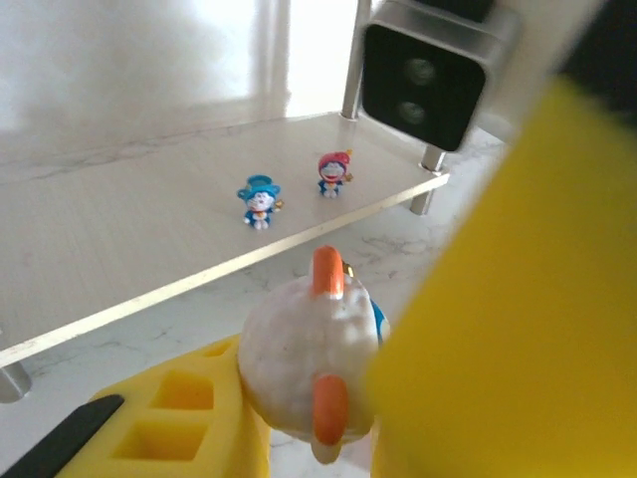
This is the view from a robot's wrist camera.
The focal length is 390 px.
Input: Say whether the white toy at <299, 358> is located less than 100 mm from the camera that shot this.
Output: yes
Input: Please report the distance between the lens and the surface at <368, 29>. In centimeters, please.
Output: Maybe 11.6 cm.
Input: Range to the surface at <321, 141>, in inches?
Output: 19.9 in or so.
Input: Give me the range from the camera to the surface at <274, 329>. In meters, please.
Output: Around 0.063 m.
